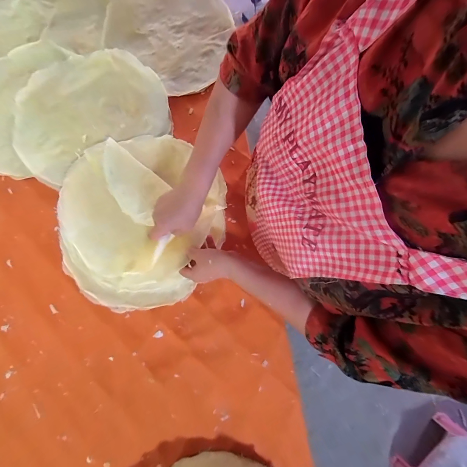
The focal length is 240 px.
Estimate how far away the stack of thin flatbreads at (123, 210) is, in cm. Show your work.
Edges: (141, 136), (141, 310)
True span ≈ 38.8 cm
Span in pixels = 310 − 136 = 174 px
Distance = focal length × true span / span in pixels = 240 × 38.8 / 174 = 53.5 cm
